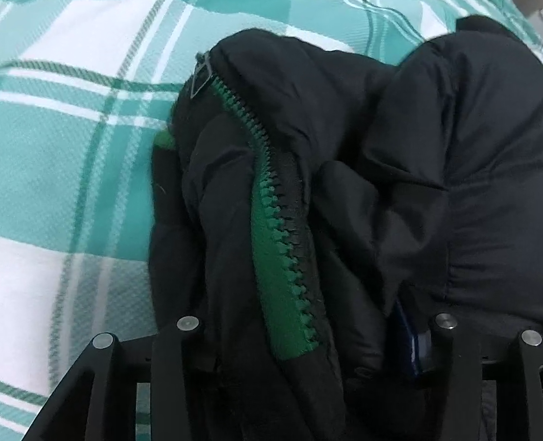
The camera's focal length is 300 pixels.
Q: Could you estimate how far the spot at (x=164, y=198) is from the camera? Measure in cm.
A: 13.0 centimetres
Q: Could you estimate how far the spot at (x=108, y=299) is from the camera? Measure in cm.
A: 12.1 centimetres
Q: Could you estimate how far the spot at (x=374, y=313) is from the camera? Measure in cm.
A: 8.7 centimetres
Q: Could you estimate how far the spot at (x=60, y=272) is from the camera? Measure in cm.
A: 11.5 centimetres
